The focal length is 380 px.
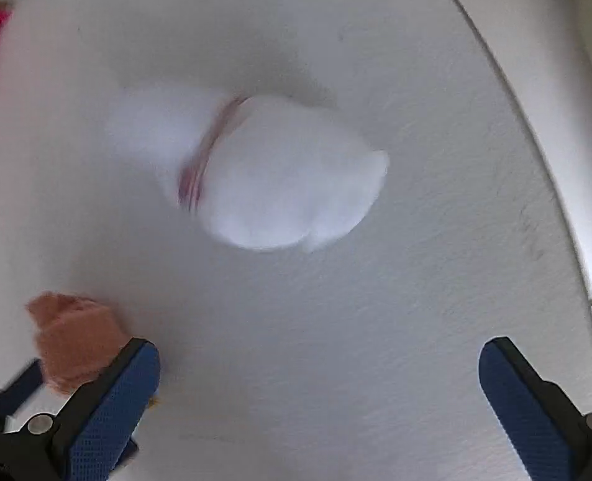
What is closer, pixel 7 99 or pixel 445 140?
pixel 445 140

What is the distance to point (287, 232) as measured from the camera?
0.20 meters

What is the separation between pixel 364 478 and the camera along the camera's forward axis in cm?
18.5

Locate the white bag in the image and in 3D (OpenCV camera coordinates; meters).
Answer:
[260,176], at (-0.019, -0.034, 0.203)

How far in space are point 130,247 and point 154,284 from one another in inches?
1.23

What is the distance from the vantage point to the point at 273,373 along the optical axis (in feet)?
0.66

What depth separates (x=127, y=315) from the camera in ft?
0.78

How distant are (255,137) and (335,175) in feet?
0.17

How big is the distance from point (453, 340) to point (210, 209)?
0.15m

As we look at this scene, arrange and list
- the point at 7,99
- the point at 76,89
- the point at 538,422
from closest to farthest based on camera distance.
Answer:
the point at 538,422 < the point at 76,89 < the point at 7,99

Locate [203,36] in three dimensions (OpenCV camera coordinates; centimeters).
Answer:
(-6.1, -13.0, 21.6)

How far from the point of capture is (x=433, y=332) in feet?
0.57

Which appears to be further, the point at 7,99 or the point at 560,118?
the point at 7,99

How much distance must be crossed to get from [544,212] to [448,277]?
0.06 meters

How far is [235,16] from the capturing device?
20.9cm

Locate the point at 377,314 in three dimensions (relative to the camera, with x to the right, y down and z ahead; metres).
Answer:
(0.040, 0.036, 0.183)

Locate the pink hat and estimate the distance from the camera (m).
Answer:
(77, 342), 0.175 m

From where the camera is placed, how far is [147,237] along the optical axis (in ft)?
0.76

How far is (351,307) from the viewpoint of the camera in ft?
0.61
